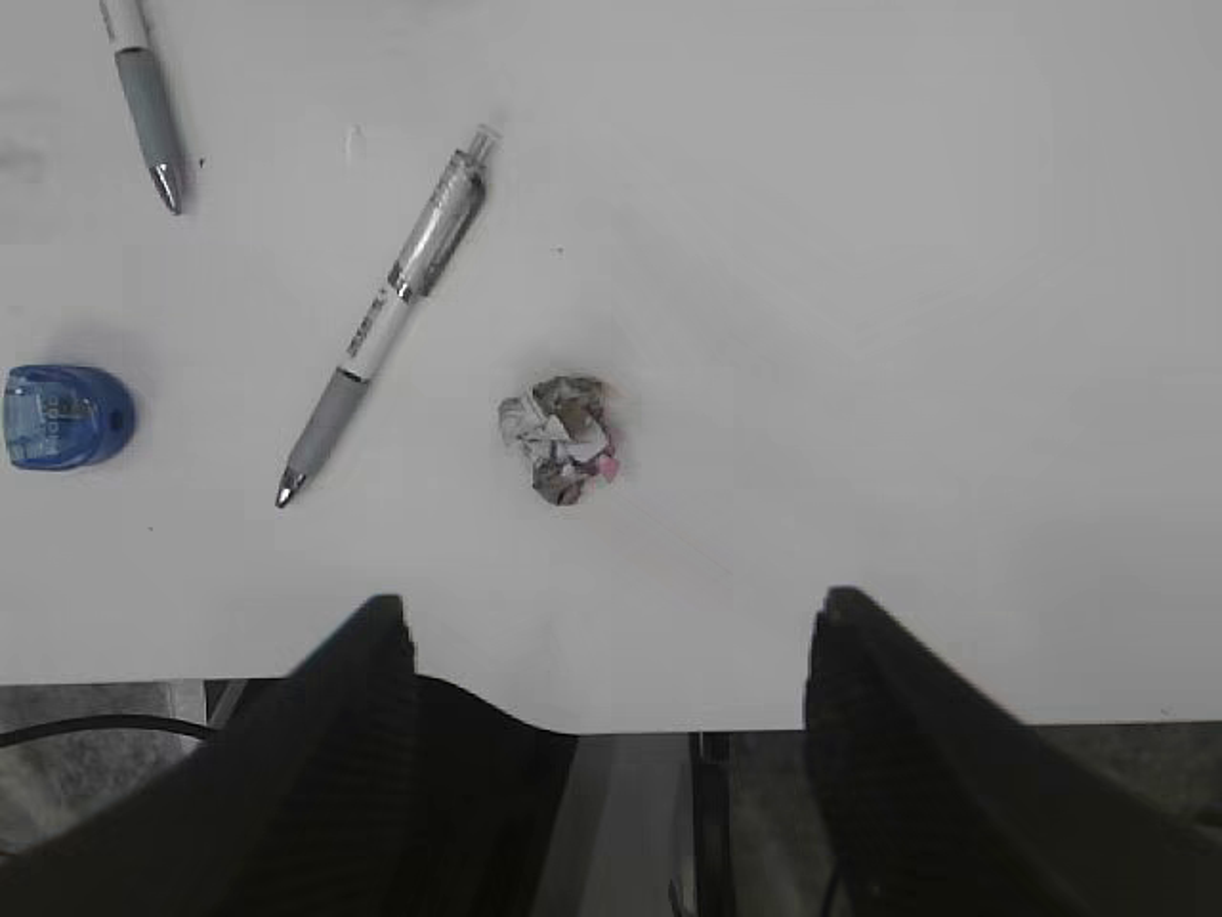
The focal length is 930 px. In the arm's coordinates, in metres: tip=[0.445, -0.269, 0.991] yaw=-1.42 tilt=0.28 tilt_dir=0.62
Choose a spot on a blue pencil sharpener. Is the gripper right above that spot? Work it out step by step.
Blue pencil sharpener: pixel (69, 415)
Where the gripper would land: (670, 392)
Error right in the image ≈ -0.206 m
Error up in the image ≈ -0.009 m
Image right, in the arm's axes = (cos(yaw), sin(yaw)) = (cos(-1.42), sin(-1.42)) = (0.150, -0.989)
Image up, in the arm's axes = (-sin(yaw), cos(yaw)) = (0.989, 0.150)
Move = error right × image right + error up × image up = -0.206 × (0.150, -0.989) + (-0.009) × (0.989, 0.150) = (-0.040, 0.202) m
Goal = tip + move = (0.445, -0.269) + (-0.040, 0.202) = (0.405, -0.067) m
Length of the move = √((-0.040)² + 0.202²) = 0.206 m
Lined up (within 0.02 m)? 0.206 ≥ 0.02, so no
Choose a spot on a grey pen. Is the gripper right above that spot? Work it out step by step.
Grey pen: pixel (451, 209)
Where the gripper would land: (670, 392)
Error right in the image ≈ -0.074 m
Error up in the image ≈ 0.061 m
Image right, in the arm's axes = (cos(yaw), sin(yaw)) = (cos(-1.42), sin(-1.42)) = (0.150, -0.989)
Image up, in the arm's axes = (-sin(yaw), cos(yaw)) = (0.989, 0.150)
Move = error right × image right + error up × image up = -0.074 × (0.150, -0.989) + 0.061 × (0.989, 0.150) = (0.049, 0.082) m
Goal = tip + move = (0.445, -0.269) + (0.049, 0.082) = (0.494, -0.187) m
Length of the move = √(0.049² + 0.082²) = 0.096 m
Lined up (within 0.02 m)? 0.096 ≥ 0.02, so no
